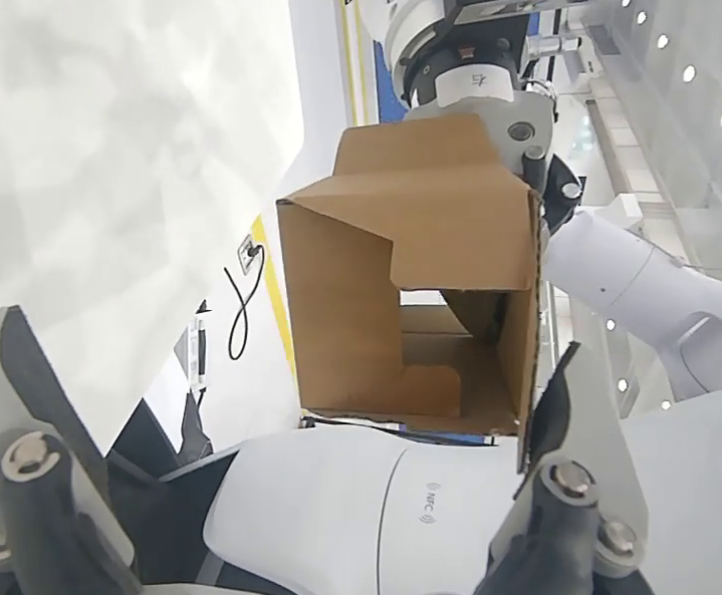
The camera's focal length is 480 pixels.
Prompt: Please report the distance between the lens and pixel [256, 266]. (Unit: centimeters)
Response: Looks like 191.8 centimeters.

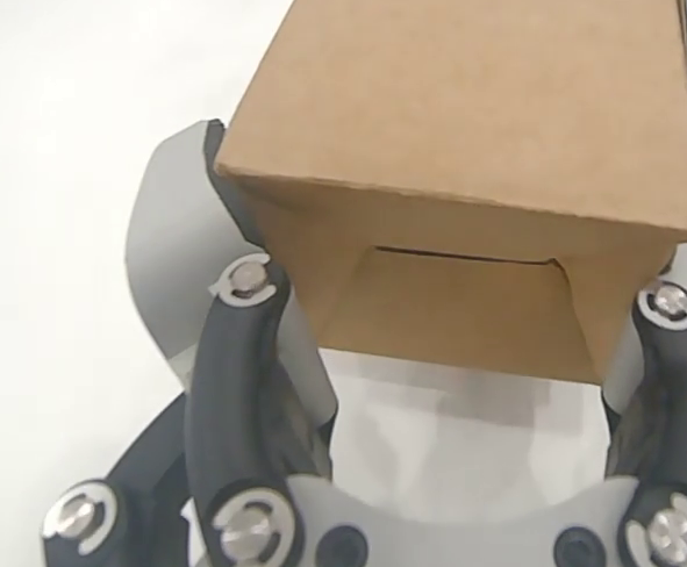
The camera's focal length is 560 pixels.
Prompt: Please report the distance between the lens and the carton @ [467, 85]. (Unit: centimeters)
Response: Looks like 9.6 centimeters.

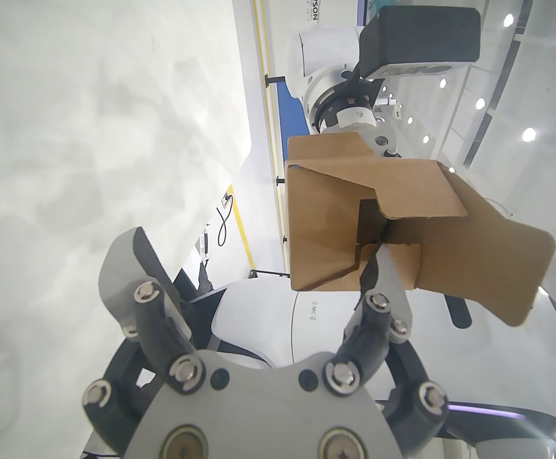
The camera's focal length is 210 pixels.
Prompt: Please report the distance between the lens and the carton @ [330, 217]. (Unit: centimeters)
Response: Looks like 11.6 centimeters.

